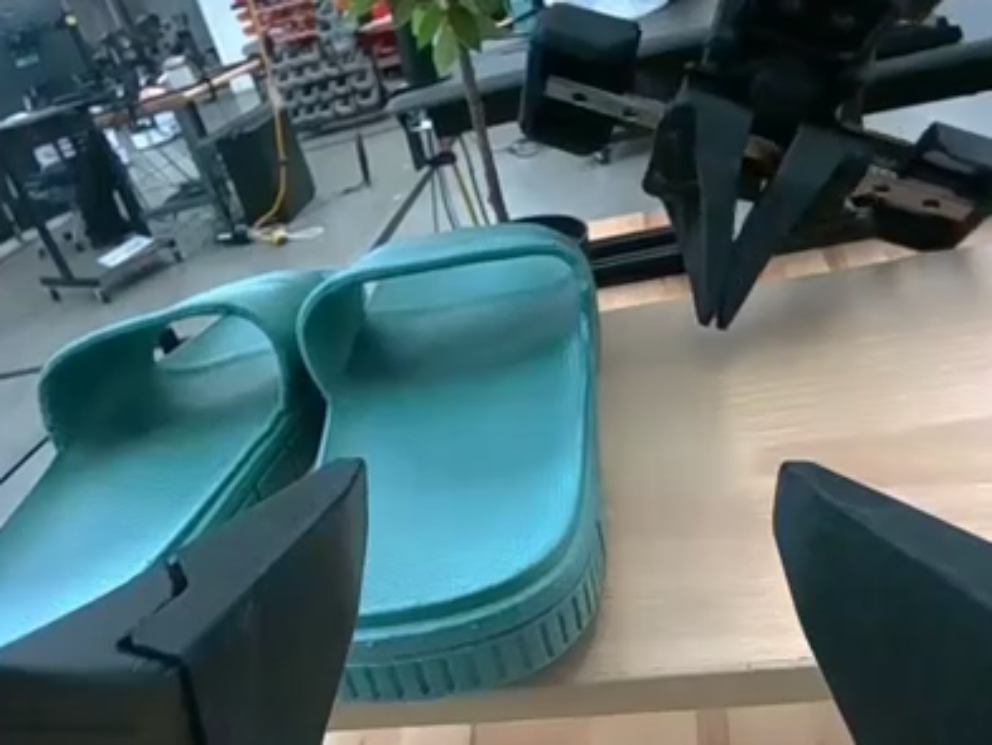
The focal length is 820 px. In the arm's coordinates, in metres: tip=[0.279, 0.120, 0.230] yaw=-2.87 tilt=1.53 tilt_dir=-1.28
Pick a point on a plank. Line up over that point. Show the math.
Plank: pixel (947, 470)
Where the gripper would land: below the picture
Gap right in the picture ~ 0.084 m
Gap up in the picture ~ 0.088 m
Picture right, in the arm's axes = (cos(yaw), sin(yaw)) = (cos(-2.87), sin(-2.87)) = (-0.963, -0.268)
Picture up, in the arm's axes = (-sin(yaw), cos(yaw)) = (0.268, -0.963)
Move = gap right * picture right + gap up * picture up = 0.084 * (-0.963, -0.268) + 0.088 * (0.268, -0.963) = (-0.057, -0.107) m
Target = tip + move = (0.279, 0.120) + (-0.057, -0.107) = (0.222, 0.013) m
Length of the move = sqrt((-0.057)**2 + (-0.107)**2) = 0.121 m
Lined up before moving (within 0.02 m)? 0.121 >= 0.02, so no
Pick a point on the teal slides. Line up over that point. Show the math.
Teal slides: pixel (415, 435)
Where the gripper would land: below the picture
Gap right in the picture ~ -0.049 m
Gap up in the picture ~ 0.113 m
Picture right, in the arm's axes = (cos(yaw), sin(yaw)) = (cos(-2.87), sin(-2.87)) = (-0.963, -0.268)
Picture up, in the arm's axes = (-sin(yaw), cos(yaw)) = (0.268, -0.963)
Move = gap right * picture right + gap up * picture up = -0.049 * (-0.963, -0.268) + 0.113 * (0.268, -0.963) = (0.077, -0.096) m
Target = tip + move = (0.279, 0.120) + (0.077, -0.096) = (0.356, 0.024) m
Length of the move = sqrt(0.077**2 + (-0.096)**2) = 0.123 m
Lined up before moving (within 0.02 m)? 0.123 >= 0.02, so no
